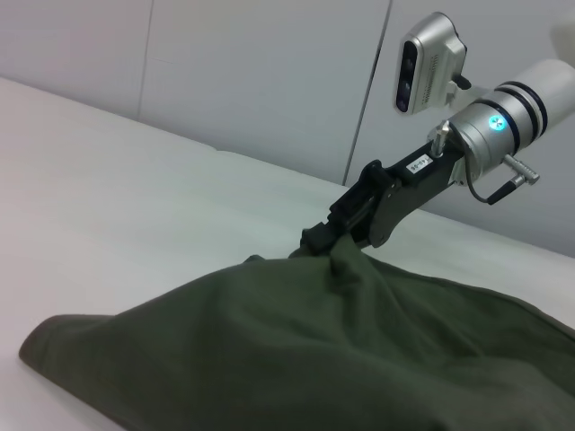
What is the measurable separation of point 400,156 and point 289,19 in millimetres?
269

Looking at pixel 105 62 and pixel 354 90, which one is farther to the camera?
pixel 105 62

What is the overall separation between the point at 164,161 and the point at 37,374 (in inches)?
19.14

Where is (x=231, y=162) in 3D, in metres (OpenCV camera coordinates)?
(-0.074, -0.083, 0.806)

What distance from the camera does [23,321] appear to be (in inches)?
12.43

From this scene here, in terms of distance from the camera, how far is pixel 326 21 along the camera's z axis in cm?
82.1

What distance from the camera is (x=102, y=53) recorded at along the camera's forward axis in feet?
3.19

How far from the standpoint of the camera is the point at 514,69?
74.3cm

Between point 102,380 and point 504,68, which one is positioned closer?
point 102,380

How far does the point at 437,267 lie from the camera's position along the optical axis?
0.57 m

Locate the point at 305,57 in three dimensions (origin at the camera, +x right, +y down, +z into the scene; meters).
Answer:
(0.037, -0.248, 0.844)

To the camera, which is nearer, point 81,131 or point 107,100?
point 81,131

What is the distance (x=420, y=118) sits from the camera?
0.80m

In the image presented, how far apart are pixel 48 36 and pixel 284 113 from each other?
473 mm

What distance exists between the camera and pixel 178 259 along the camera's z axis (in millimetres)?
441

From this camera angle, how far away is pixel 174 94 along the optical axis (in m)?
0.94

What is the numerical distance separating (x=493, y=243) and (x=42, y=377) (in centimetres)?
58.3

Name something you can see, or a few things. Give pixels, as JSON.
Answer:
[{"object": "shirt", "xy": [314, 340]}]
